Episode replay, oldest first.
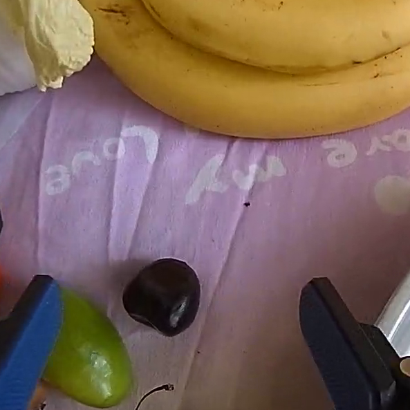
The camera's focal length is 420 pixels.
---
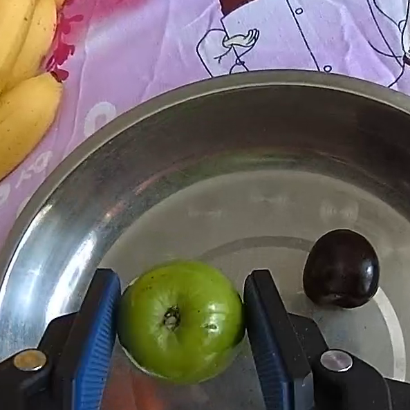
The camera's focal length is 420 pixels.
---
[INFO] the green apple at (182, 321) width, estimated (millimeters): 33
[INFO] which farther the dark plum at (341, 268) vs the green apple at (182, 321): dark plum
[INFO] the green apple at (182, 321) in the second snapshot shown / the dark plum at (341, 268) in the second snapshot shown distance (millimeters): 67
